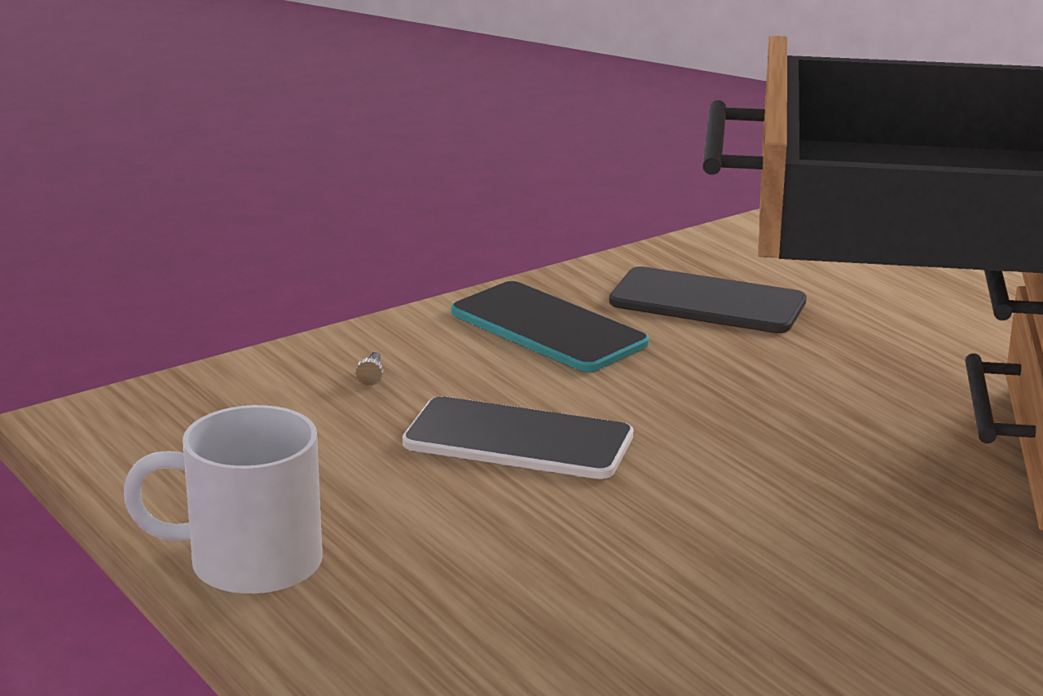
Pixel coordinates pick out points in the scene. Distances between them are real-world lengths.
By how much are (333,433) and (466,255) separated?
2198mm

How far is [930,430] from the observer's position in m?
1.322

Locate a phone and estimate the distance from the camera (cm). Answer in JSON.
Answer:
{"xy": [550, 326], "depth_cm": 144.8}

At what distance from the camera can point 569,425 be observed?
130.8 cm

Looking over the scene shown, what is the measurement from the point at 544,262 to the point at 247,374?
2.103 m

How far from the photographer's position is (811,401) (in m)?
1.360

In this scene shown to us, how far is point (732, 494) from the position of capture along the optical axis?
124.3 centimetres

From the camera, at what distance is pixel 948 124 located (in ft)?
4.217

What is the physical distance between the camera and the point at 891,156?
4.182 ft

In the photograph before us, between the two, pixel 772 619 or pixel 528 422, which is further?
pixel 528 422

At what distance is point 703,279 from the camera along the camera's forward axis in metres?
1.528

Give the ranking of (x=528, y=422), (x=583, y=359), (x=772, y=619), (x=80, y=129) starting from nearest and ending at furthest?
(x=772, y=619)
(x=528, y=422)
(x=583, y=359)
(x=80, y=129)

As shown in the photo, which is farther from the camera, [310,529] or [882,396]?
[882,396]

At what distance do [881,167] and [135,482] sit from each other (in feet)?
1.523

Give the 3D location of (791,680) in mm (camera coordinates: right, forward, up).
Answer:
(147, 1062, -181)

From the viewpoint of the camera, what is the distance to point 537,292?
1503 millimetres

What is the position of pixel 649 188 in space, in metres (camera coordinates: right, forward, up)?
(0.248, 3.803, 0.310)

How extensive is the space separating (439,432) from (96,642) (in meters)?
1.236
